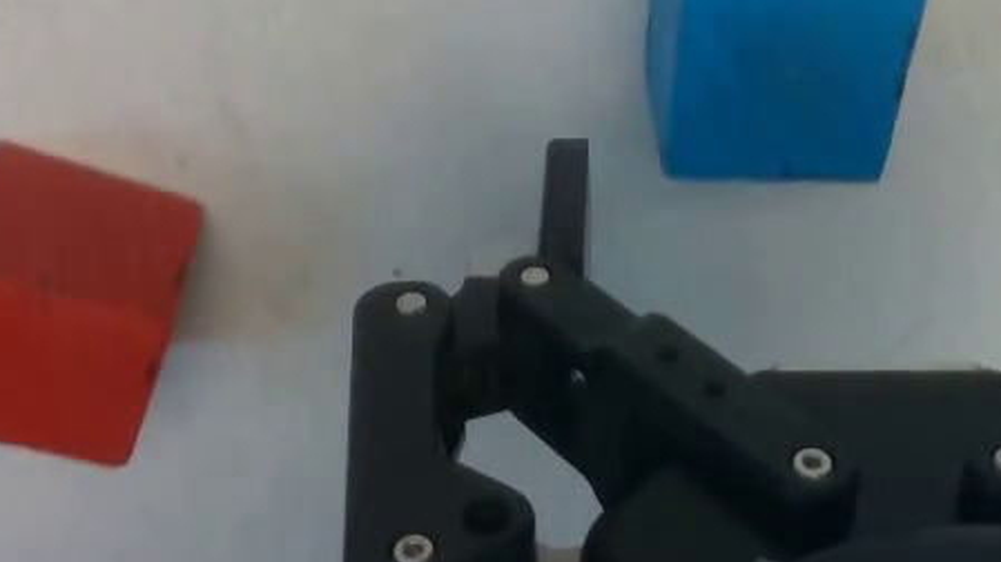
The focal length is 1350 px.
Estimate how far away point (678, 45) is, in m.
0.269
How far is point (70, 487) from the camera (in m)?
0.397
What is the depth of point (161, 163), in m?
0.331
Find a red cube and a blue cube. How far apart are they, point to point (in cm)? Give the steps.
Red cube: at (63, 304), depth ≈ 29.6 cm
Blue cube: at (779, 16), depth ≈ 26.6 cm
Difference in the image plane ≈ 16.2 cm
Depth difference = 29.6 - 26.6 = 3.0 cm
Distance = √(difference in the image plane² + depth difference²) = √(16.2² + 3.0²) = 16.5 cm
